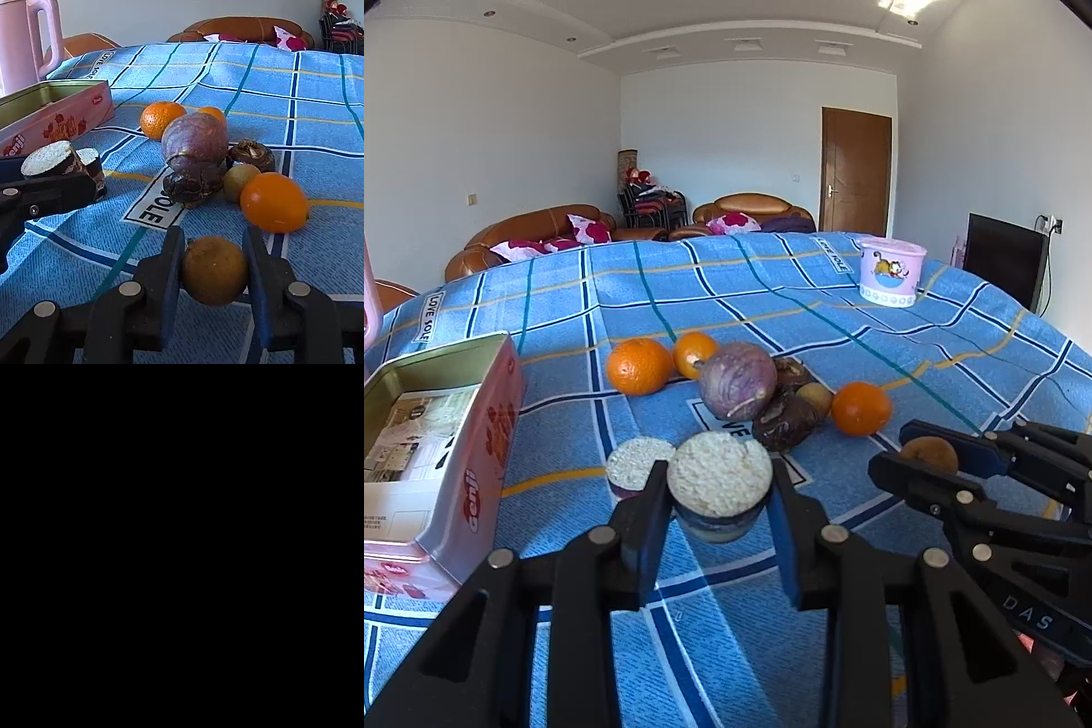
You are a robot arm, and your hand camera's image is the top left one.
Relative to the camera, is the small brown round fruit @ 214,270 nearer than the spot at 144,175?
yes
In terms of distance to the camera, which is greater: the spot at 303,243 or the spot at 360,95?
the spot at 360,95
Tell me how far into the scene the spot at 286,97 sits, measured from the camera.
roughly 364mm
